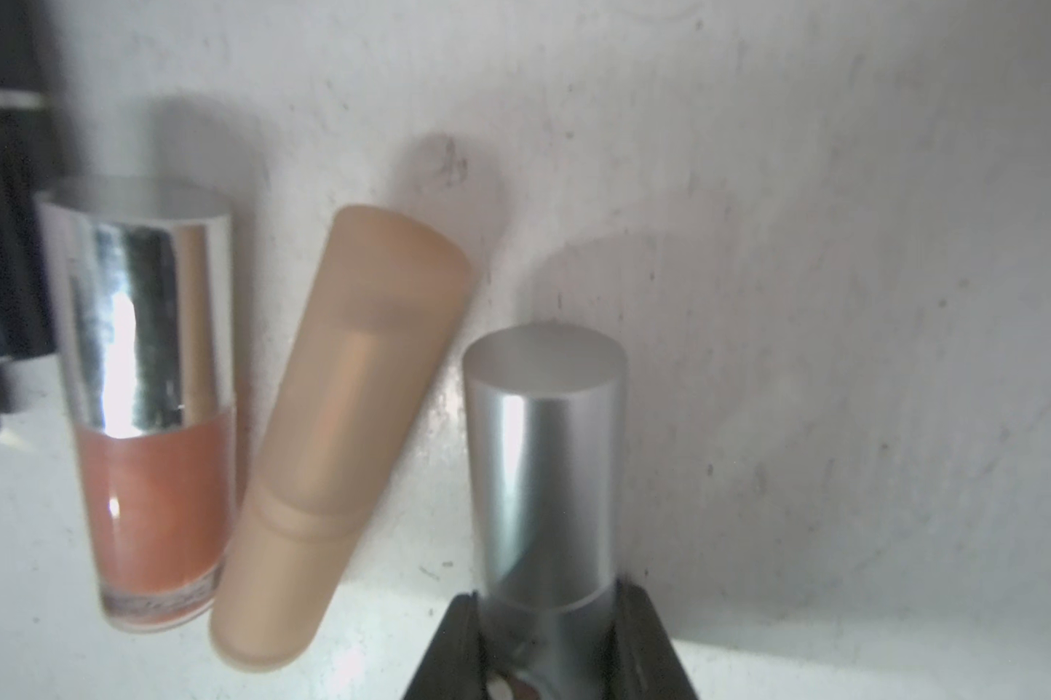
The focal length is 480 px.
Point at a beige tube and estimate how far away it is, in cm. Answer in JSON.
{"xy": [362, 289], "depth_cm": 6.8}
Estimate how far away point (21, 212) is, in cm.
7.5
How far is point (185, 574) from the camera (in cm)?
9.3
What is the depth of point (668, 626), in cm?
9.6
